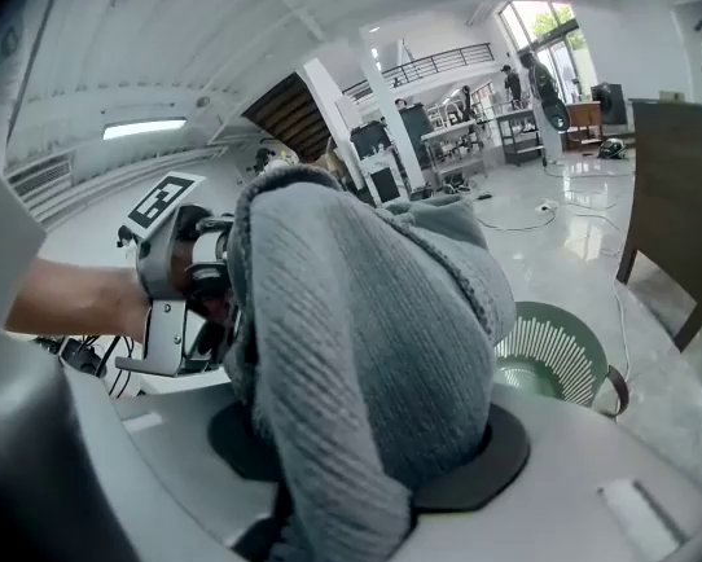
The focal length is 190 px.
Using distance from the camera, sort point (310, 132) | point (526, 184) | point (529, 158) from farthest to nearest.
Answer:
point (310, 132) > point (529, 158) > point (526, 184)

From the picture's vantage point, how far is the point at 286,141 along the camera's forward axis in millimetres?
3750

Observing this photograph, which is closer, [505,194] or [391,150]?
[505,194]

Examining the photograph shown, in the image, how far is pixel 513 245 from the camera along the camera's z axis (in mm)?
946

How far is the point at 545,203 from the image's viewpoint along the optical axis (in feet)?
3.419

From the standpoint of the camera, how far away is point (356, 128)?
248.6 centimetres

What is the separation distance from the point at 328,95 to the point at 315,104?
18.74 inches

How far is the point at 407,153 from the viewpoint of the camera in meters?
2.343

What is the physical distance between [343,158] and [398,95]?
538.8cm

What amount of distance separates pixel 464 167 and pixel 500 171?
0.531m

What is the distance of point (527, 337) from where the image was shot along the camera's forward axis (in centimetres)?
43.9

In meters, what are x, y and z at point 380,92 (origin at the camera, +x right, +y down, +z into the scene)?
(0.336, -2.518, 1.962)

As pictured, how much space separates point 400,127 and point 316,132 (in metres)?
2.398

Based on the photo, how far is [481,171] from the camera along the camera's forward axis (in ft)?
7.093

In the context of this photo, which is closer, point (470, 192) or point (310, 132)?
point (470, 192)

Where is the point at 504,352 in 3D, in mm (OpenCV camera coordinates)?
(497, 244, 515)

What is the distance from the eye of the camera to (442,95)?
480.7 centimetres

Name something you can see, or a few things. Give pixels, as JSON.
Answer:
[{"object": "basket", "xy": [564, 345]}]
